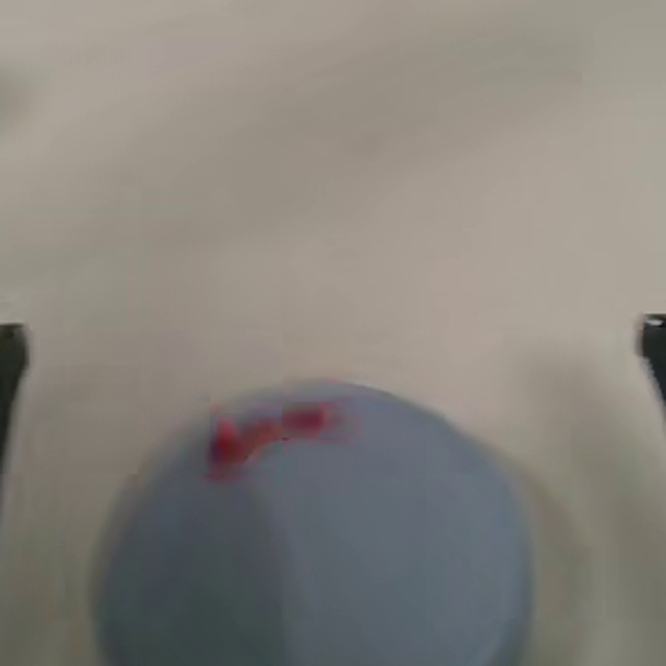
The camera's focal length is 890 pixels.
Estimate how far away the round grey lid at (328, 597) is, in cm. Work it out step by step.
Actual size ~ 4.7 cm
Edge pixels: (98, 565), (530, 625)
Size in the image = sqrt((530 - 98)**2 + (625 - 565)**2) = 436 px
Depth = focal length * actual size / size in the image = 890 * 4.7 / 436 = 9.6 cm
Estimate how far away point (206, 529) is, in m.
0.10
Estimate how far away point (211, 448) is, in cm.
10.9
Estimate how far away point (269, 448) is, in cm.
10.7
